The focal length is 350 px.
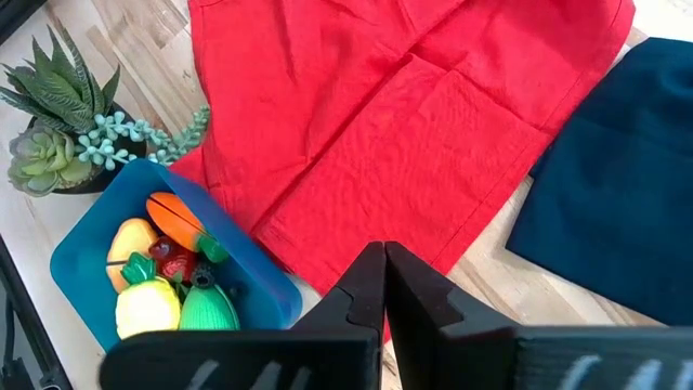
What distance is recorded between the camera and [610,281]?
25.7 cm

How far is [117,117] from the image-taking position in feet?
1.00

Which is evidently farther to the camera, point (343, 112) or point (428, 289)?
point (343, 112)

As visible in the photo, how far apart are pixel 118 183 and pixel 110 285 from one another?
0.10 m

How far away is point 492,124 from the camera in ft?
0.96

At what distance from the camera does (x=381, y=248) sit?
0.328 feet

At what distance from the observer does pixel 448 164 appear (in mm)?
296

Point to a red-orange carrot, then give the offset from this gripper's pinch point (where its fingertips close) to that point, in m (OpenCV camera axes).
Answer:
(179, 221), offset (-0.159, 0.004, 0.189)

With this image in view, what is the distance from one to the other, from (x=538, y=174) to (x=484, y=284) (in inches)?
3.81

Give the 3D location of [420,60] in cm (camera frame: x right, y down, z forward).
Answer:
(5.9, -11.9, 31.0)

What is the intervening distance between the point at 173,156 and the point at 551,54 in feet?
1.17

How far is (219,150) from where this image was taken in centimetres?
33.6

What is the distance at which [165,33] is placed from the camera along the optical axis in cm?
39.1

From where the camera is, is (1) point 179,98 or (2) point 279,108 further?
(1) point 179,98

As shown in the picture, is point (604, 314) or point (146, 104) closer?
point (604, 314)

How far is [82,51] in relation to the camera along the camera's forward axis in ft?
1.35

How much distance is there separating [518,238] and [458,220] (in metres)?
0.05

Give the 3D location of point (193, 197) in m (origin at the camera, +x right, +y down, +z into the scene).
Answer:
(-0.134, 0.002, 0.292)
